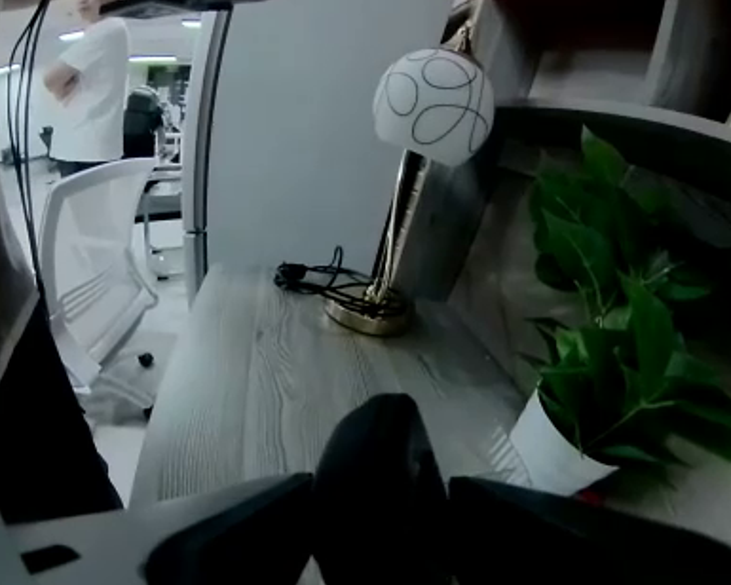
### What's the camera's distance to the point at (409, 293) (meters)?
About 0.557 m.

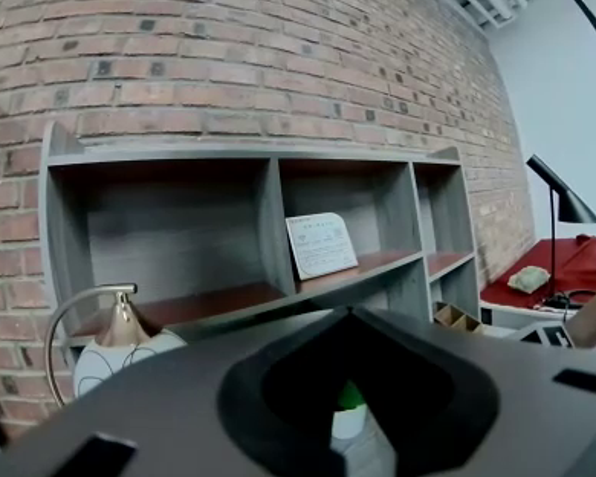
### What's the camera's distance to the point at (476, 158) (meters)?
About 0.844 m.

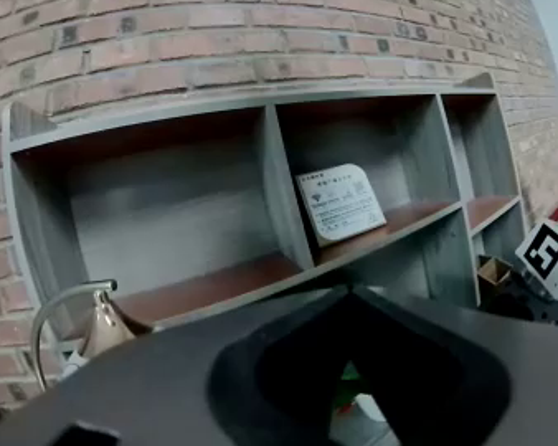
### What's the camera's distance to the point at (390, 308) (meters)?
About 0.089 m.

